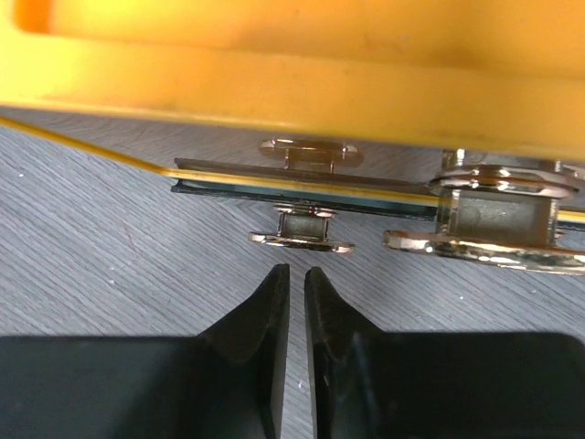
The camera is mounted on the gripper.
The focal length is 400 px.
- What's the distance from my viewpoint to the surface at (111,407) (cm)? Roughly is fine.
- It's 3 centimeters away.
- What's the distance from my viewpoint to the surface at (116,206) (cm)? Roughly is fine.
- It's 20 centimeters away.
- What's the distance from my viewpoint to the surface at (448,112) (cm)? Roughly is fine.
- It's 5 centimeters away.
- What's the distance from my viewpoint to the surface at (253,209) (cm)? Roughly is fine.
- It's 19 centimeters away.
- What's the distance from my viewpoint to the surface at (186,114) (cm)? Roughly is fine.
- It's 5 centimeters away.
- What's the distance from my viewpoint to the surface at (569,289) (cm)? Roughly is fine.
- It's 17 centimeters away.
